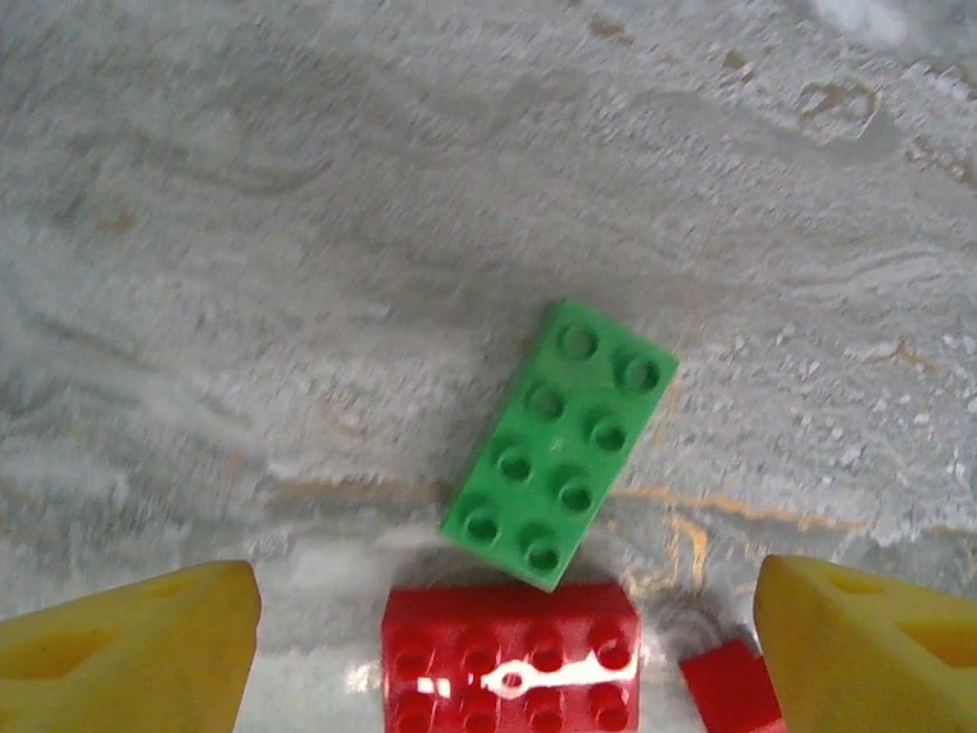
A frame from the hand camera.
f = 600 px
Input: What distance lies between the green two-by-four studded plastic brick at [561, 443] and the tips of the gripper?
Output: Roughly 0.052 metres.
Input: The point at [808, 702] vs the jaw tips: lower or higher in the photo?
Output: Lower.
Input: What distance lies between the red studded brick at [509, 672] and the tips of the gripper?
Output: Roughly 0.066 metres.
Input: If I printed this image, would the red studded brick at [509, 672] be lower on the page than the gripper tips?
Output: Yes.
